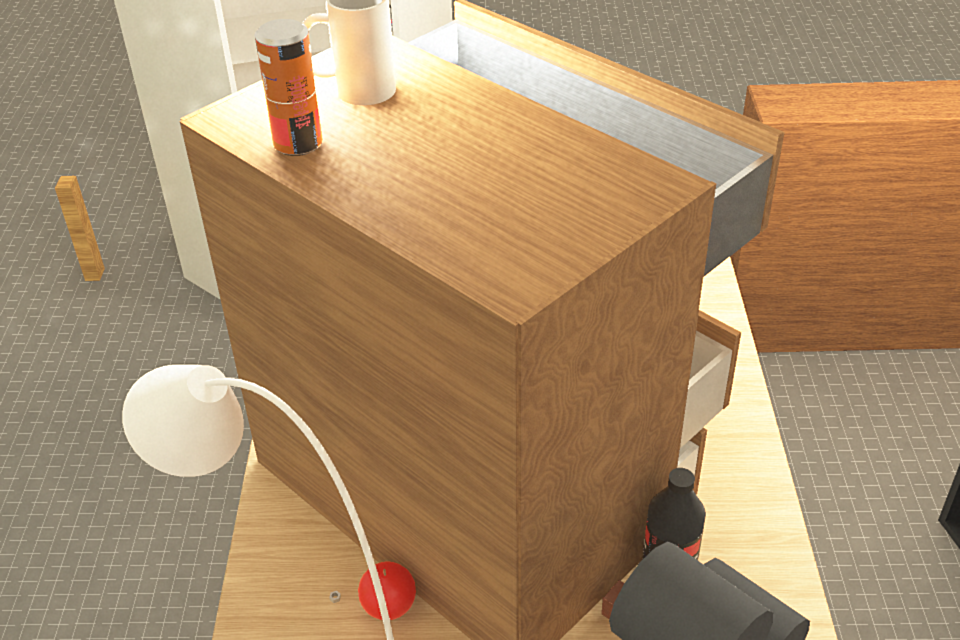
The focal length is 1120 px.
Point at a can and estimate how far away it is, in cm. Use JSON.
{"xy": [289, 86], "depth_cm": 112.9}
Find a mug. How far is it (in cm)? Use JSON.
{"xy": [359, 50], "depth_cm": 121.8}
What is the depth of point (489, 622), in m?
1.323
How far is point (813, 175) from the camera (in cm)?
235.7
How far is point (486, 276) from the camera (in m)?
1.028
